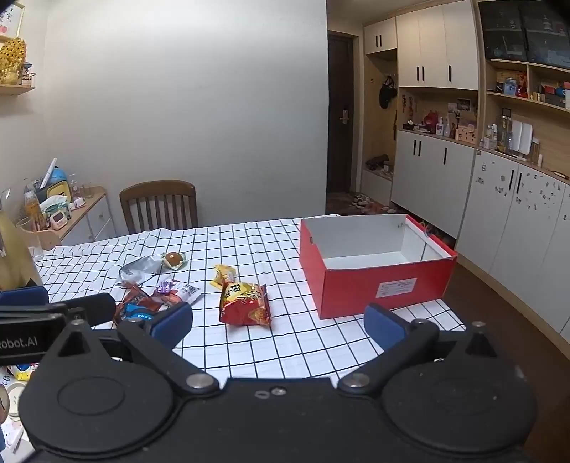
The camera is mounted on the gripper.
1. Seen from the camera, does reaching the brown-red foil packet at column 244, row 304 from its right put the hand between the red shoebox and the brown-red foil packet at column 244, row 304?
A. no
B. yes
B. yes
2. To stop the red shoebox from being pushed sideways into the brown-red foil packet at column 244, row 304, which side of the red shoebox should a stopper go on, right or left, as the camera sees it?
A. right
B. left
B. left
